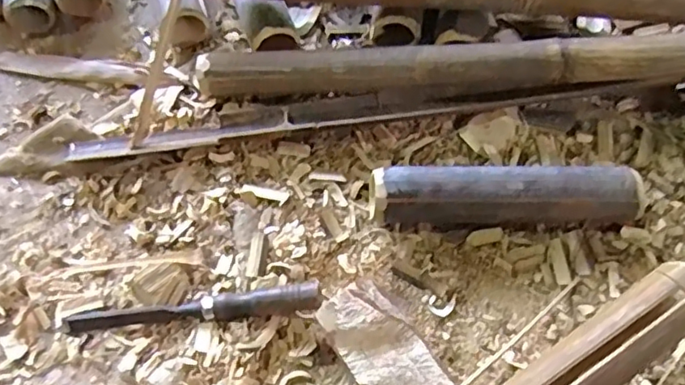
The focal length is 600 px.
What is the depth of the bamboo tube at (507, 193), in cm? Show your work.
Opposite edges: (369, 196), (644, 196)
Actual size ≈ 27.3 cm
Apparent size = 644 − 369 = 275 px
Depth = focal length × actual size ÷ apparent size = 600 × 27.3 ÷ 275 = 59.6 cm
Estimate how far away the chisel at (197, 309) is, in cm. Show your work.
Opposite edges: (66, 329), (321, 294)
Actual size ≈ 23.7 cm
Apparent size = √((321 − 66)² + (329 − 294)²) = 257 px
Depth = focal length × actual size ÷ apparent size = 600 × 23.7 ÷ 257 = 55.3 cm
